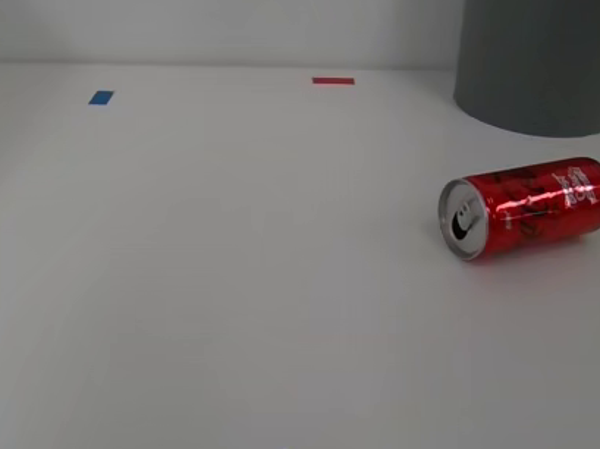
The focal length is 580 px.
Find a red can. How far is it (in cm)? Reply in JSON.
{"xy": [546, 203], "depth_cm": 35.7}
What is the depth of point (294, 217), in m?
0.42
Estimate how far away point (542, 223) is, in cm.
36.0
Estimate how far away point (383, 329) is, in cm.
33.0
